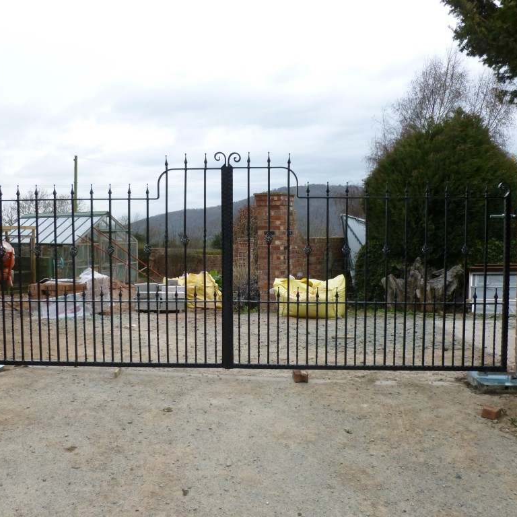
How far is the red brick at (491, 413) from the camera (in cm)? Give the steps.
Opposite edges: (480, 412), (503, 412)
Actual size ≈ 17.2 cm
Apparent size = 503 - 480 = 23 px
Focal length ≈ 530 px
Distance = focal length · actual size / apparent size = 530 · 17.2 / 23 = 396.3 cm
